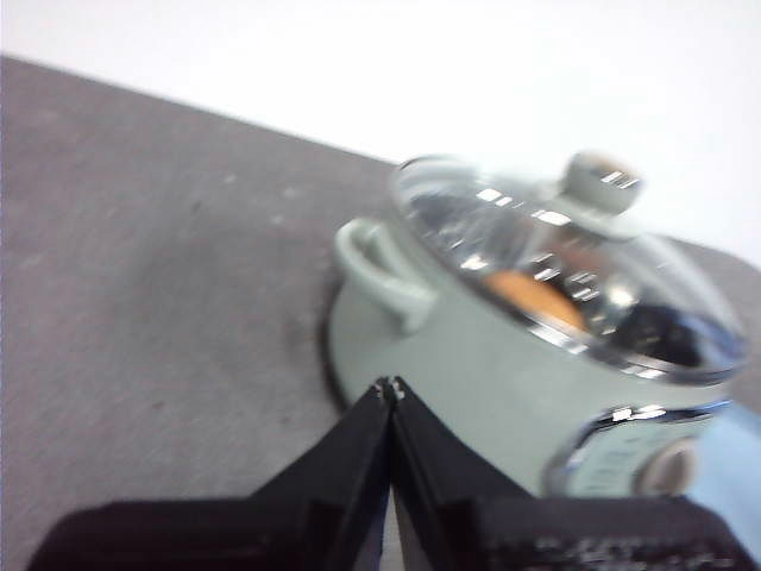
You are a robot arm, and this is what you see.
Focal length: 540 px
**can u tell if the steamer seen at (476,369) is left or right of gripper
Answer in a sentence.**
To line up with the steamer seen at (476,369), the gripper must shift right.

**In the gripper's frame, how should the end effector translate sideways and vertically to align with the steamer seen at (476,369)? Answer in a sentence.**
In the gripper's frame, pointing the fingers straight at the steamer seen at (476,369) calls for a shift of 43 mm right and 60 mm down.

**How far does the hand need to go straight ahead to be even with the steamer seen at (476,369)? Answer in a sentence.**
The fingertips would come level with the steamer seen at (476,369) after a forward move of 120 mm.

